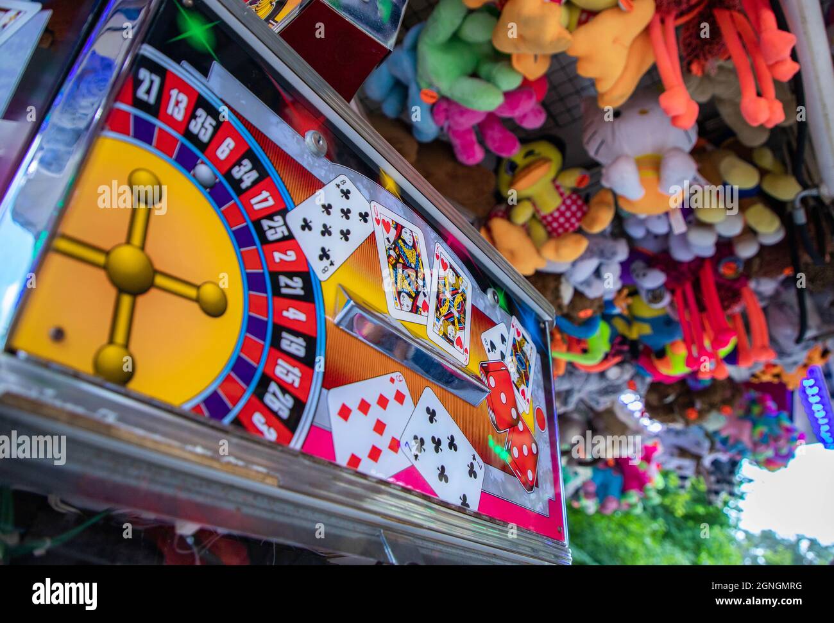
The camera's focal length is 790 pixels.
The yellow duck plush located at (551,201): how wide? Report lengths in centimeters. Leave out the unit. 22
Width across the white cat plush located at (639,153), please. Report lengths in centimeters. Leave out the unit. 20
